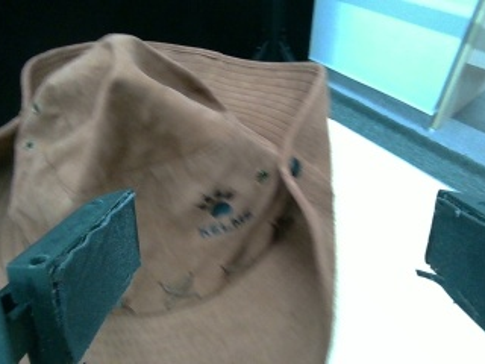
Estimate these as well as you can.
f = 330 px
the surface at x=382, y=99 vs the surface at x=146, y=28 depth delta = 1.1 ft
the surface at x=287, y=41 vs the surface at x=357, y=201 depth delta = 3.5 ft
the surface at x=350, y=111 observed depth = 5.4 ft
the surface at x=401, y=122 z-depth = 5.0 ft
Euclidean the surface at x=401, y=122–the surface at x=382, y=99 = 0.5 ft
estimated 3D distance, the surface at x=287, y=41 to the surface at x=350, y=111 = 1.5 ft
